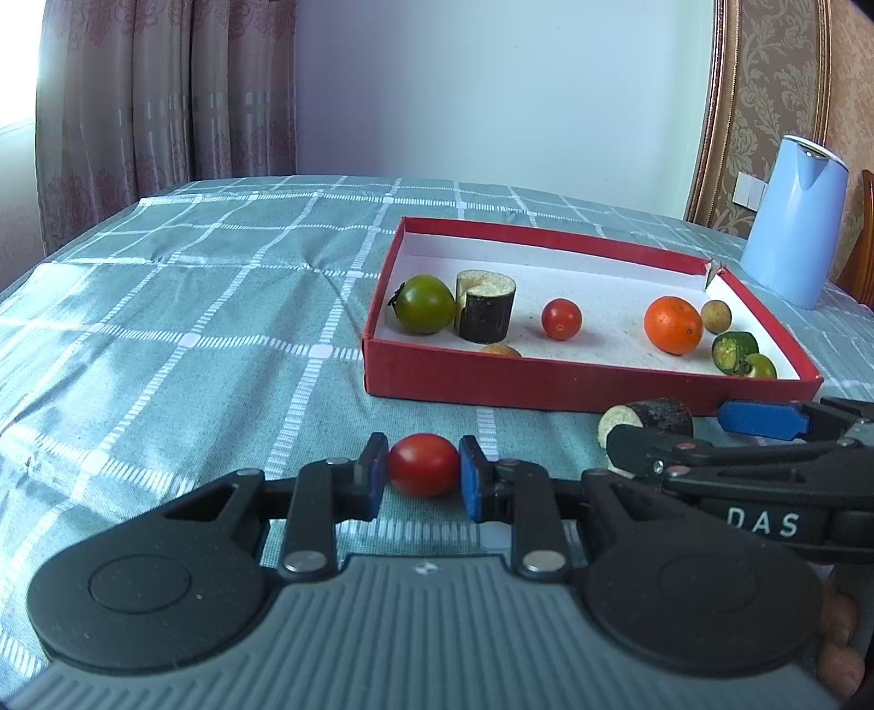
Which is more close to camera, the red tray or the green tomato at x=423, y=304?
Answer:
The red tray.
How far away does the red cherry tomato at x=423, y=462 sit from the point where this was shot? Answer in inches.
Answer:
5.6 in.
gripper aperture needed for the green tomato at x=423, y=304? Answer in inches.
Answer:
1.4 in.
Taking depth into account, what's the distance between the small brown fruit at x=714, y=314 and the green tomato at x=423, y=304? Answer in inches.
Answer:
9.6 in.
